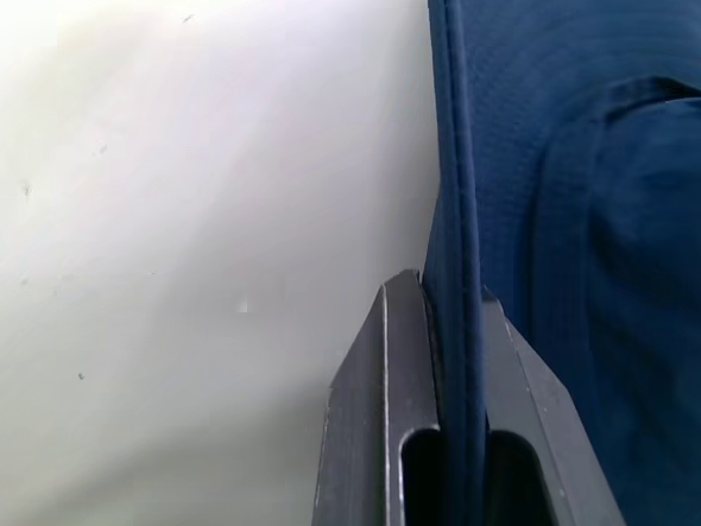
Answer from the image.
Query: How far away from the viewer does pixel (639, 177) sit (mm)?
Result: Approximately 134 millimetres
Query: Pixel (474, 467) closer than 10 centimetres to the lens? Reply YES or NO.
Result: YES
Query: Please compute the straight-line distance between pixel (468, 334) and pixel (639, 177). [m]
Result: Approximately 0.102 metres
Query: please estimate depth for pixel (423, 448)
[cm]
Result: Approximately 6.0 centimetres
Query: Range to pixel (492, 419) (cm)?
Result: Approximately 6.0 centimetres
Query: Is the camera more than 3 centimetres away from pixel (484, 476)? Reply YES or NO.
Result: YES
